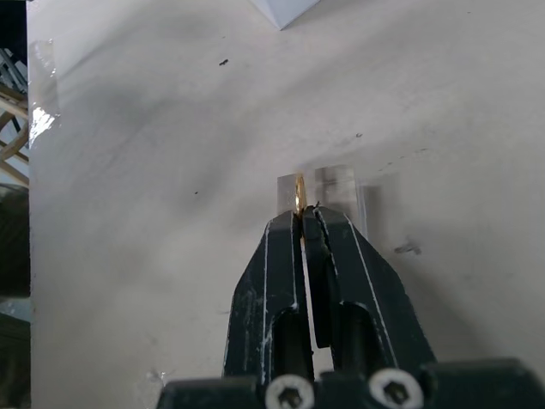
Of the two, the spot at (58, 77) and the spot at (130, 173), the one nearest the camera is the spot at (130, 173).
Along the camera's viewing axis, the spot at (209, 351) is 5.1 in out.
In this photo, of the spot at (342, 26) and the spot at (152, 283), the more distant one is the spot at (342, 26).
The camera depth at the spot at (112, 174) is 8.0 in.
In this image, the depth of the spot at (186, 279) is roughly 5.8 in.
